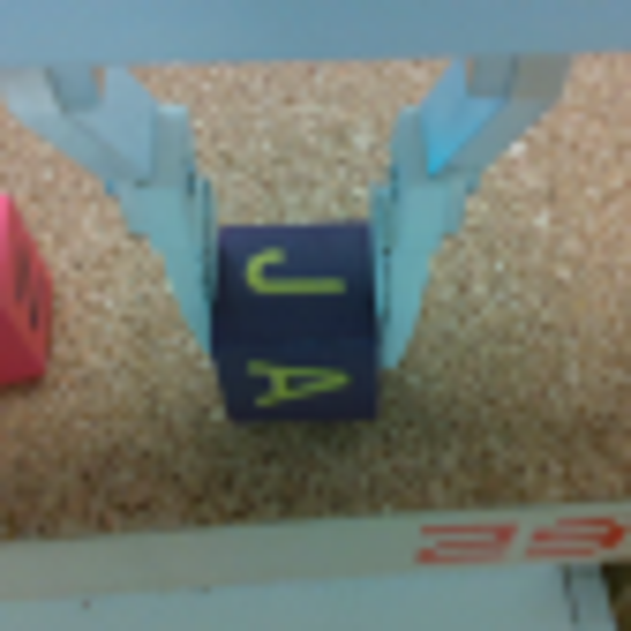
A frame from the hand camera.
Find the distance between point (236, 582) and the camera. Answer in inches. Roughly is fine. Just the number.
9

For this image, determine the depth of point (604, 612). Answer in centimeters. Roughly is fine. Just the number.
27

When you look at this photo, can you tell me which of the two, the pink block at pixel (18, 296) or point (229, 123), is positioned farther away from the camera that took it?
point (229, 123)

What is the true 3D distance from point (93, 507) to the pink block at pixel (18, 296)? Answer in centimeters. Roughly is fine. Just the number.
5

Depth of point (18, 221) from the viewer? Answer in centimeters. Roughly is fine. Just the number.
20

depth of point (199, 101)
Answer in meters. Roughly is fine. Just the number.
0.27

